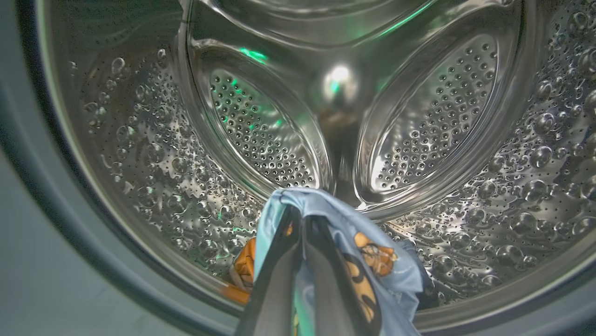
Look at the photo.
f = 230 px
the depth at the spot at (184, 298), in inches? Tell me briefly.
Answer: Roughly 6.7 inches.
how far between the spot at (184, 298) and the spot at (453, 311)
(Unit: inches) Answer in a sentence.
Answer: The distance is about 8.3 inches.
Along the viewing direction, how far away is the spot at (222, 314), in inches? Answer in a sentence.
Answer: It's 6.9 inches away.
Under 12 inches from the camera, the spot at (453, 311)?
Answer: Yes.
